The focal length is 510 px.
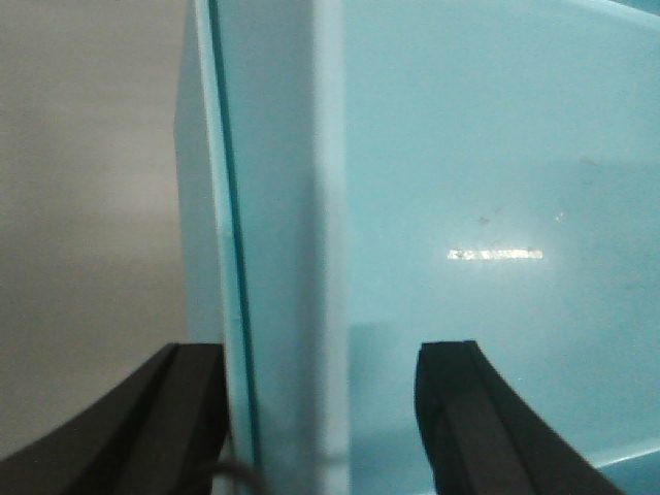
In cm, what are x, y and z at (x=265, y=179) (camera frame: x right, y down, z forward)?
(-1.1, -0.9, 10.3)

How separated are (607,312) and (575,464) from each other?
18.5 cm

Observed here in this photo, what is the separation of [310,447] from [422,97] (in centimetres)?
13.4

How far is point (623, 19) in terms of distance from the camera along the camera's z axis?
26.0 cm

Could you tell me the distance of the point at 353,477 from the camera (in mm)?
166

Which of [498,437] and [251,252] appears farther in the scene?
[251,252]

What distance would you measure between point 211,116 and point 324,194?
54mm

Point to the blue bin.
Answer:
(464,155)

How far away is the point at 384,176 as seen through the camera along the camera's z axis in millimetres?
173

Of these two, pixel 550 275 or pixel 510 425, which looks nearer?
pixel 510 425

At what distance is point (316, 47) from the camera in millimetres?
81

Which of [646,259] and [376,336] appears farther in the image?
[646,259]

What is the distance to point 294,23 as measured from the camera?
87mm

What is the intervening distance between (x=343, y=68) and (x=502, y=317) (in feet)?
0.349

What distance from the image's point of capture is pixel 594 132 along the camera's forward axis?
0.786ft

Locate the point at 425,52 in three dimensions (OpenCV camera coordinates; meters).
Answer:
(0.039, -0.064, 0.188)

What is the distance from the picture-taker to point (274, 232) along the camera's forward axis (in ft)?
0.326

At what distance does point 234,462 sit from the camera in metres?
0.101
